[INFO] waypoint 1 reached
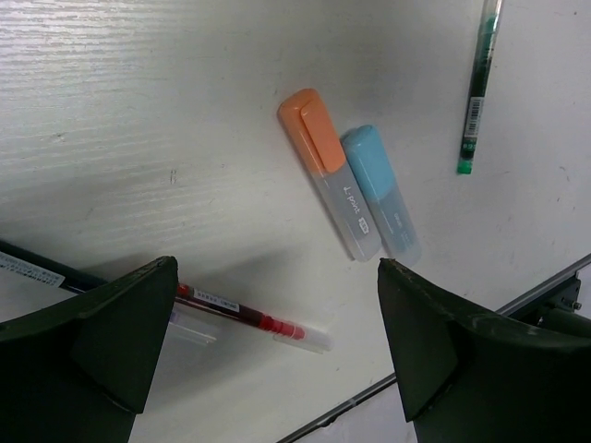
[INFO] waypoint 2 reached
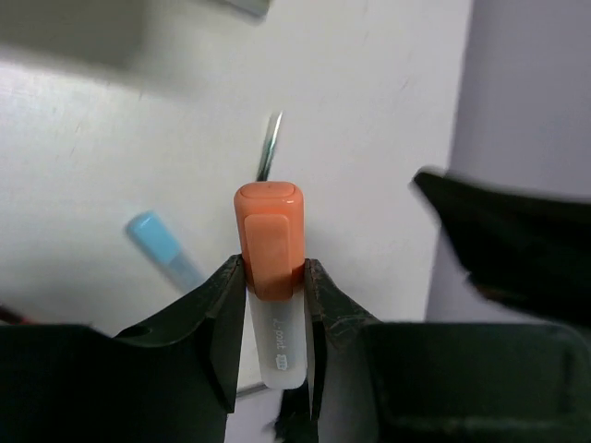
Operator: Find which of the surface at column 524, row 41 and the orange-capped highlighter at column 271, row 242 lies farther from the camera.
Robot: surface at column 524, row 41
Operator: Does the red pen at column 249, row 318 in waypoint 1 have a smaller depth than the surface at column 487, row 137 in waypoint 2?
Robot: Yes
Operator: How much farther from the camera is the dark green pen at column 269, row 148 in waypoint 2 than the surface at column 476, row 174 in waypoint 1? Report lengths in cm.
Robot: 8.0
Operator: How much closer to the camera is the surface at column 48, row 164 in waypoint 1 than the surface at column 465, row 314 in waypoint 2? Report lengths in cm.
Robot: 50.8
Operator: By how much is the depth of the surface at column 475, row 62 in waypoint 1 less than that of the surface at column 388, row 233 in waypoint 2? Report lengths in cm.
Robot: 29.2
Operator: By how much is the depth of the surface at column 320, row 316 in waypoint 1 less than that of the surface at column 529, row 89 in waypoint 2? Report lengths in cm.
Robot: 34.9
